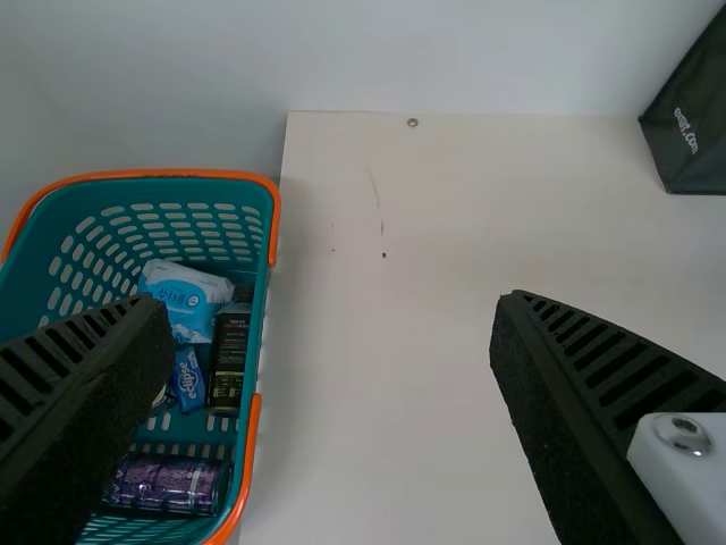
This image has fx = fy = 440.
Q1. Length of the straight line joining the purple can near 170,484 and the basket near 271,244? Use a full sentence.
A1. From the purple can near 170,484 to the basket near 271,244 it is 11.0 inches.

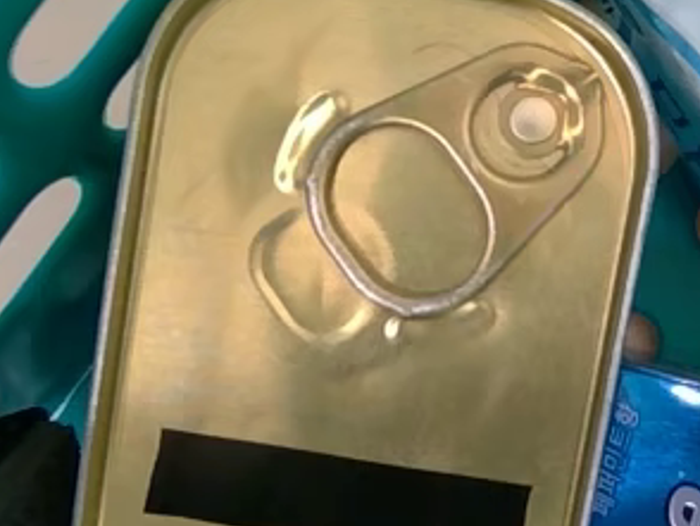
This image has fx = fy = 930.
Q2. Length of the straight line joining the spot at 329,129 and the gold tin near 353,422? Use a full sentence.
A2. From the spot at 329,129 to the gold tin near 353,422 it is 1.3 inches.

